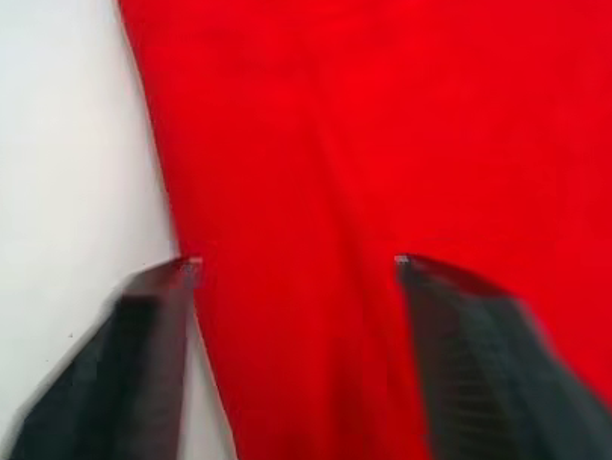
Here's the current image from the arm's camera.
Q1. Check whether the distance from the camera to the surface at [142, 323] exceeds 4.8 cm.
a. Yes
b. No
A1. a

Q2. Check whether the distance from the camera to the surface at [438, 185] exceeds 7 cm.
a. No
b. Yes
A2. b

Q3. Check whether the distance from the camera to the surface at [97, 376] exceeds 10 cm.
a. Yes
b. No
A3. b

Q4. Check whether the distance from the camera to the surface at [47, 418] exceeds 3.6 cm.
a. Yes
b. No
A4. a

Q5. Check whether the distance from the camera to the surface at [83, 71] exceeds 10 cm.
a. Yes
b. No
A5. a

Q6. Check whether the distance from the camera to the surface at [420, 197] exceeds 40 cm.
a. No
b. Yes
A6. a

